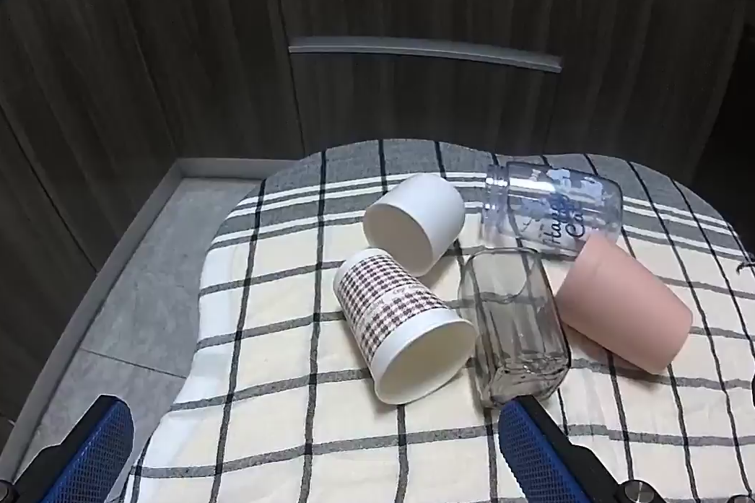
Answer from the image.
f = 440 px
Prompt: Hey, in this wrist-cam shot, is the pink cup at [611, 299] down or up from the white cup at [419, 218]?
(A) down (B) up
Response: (A) down

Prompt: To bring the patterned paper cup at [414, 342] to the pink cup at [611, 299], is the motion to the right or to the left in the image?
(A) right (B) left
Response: (A) right

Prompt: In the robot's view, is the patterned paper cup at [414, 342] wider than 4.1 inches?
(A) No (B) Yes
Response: (A) No

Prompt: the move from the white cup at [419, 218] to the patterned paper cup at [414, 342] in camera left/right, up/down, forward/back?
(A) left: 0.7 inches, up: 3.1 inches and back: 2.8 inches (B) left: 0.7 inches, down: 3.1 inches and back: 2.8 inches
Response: (B) left: 0.7 inches, down: 3.1 inches and back: 2.8 inches

